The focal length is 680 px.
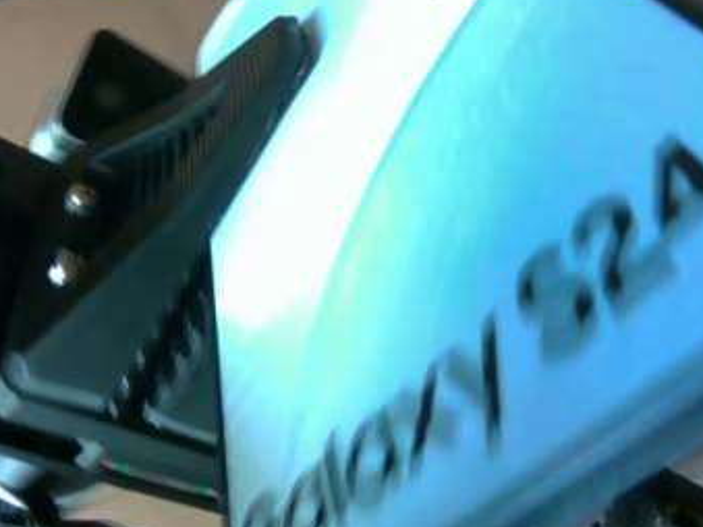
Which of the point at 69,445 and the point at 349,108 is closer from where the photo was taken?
the point at 349,108

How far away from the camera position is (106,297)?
0.400 feet

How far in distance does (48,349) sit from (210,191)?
0.139ft

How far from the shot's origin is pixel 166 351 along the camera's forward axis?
131 mm

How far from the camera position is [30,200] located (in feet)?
0.493

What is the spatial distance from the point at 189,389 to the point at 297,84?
0.210 feet

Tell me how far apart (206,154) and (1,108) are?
2.761 feet

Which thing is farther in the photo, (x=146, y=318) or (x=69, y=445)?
(x=69, y=445)

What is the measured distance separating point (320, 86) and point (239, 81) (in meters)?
0.017

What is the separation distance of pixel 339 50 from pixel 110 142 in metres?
0.057

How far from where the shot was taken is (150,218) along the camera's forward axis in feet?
0.403

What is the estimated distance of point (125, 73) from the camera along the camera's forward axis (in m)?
0.199

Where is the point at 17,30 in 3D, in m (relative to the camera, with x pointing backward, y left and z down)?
(-0.846, 0.444, -0.310)

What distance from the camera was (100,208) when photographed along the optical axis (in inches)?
5.51

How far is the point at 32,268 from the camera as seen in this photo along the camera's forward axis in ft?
0.434

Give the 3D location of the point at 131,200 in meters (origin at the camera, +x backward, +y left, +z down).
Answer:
(-0.138, 0.046, -0.013)

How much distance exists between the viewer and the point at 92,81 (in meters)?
0.193

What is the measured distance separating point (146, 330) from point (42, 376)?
2.1cm

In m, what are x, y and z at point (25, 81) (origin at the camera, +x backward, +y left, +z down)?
(-0.843, 0.429, -0.239)

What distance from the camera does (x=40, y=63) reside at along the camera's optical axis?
2.794 feet
